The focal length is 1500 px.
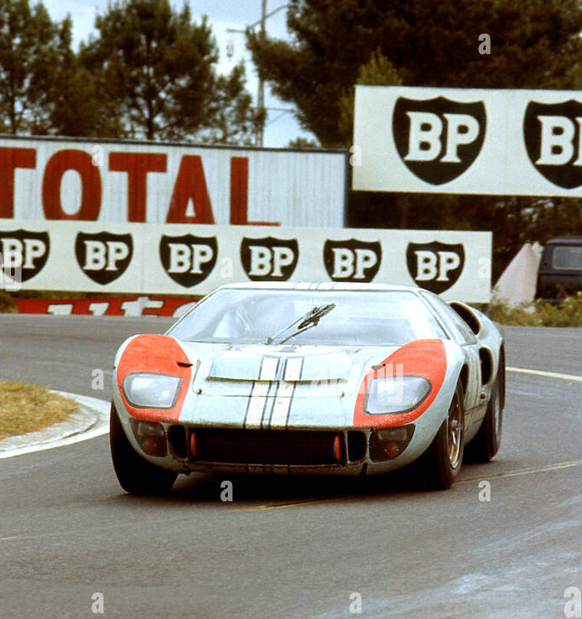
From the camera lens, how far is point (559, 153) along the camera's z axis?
32897 millimetres

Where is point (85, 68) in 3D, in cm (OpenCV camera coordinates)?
(-729, -855, 5459)

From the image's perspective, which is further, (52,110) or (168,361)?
(52,110)

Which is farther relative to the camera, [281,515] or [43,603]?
[281,515]

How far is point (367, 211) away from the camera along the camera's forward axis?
146 ft

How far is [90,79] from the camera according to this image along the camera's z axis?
53.6 meters

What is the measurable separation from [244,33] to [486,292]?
27250 mm

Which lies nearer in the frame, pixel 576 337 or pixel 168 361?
pixel 168 361

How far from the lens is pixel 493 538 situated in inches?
275

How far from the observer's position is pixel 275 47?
5060 cm

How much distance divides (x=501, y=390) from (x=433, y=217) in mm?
35040

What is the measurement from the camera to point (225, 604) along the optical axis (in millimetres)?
5614

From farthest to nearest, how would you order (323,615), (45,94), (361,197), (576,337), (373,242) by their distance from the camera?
(45,94) > (361,197) > (373,242) > (576,337) > (323,615)

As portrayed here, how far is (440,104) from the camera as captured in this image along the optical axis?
3299 cm

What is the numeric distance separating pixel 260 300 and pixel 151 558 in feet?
9.82

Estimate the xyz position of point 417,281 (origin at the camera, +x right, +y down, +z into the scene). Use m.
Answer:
(2.42, -0.53, 28.79)

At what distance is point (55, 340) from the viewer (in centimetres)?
2163

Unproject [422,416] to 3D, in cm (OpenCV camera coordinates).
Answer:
(71, 57, 804)

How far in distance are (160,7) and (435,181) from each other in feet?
85.0

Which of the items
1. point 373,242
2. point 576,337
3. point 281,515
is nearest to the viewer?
point 281,515

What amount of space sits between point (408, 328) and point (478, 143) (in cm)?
2477

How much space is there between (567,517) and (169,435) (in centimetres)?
212

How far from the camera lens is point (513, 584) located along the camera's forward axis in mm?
5914
